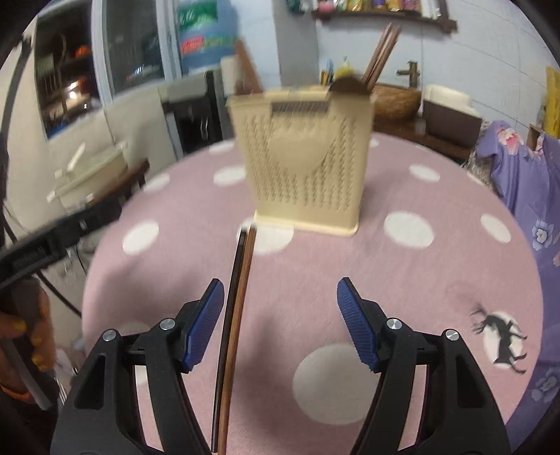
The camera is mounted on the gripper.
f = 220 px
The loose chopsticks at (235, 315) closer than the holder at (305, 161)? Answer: Yes
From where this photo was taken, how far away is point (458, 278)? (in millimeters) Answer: Roughly 174 mm from the viewpoint.
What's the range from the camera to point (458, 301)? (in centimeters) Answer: Point (458, 301) sits about 15.4 cm away.
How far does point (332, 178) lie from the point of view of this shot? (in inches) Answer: Somewhere near 8.1 in.
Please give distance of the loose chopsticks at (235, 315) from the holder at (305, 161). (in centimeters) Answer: roughly 15.8 cm
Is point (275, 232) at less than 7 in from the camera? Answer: No
